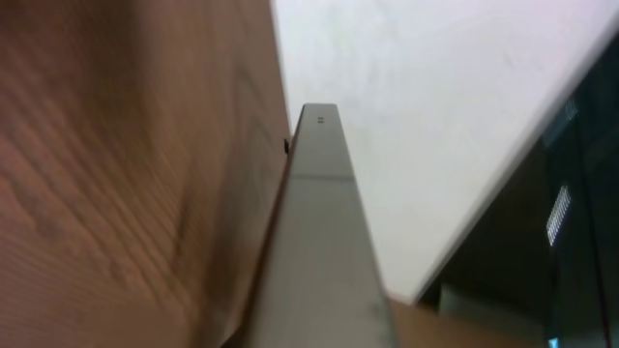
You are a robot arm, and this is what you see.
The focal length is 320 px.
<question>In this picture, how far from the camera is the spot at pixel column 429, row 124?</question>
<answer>46.1 cm, roughly.</answer>
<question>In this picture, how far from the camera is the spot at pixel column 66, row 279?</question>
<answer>23.7 cm, roughly.</answer>
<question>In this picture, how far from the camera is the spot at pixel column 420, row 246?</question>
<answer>74.9 cm, roughly.</answer>
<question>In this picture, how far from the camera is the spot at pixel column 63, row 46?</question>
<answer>18.9 cm, roughly.</answer>
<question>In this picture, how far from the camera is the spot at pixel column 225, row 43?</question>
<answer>33.3 cm, roughly.</answer>
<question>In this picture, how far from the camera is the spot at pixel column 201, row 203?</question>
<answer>37.9 cm, roughly.</answer>
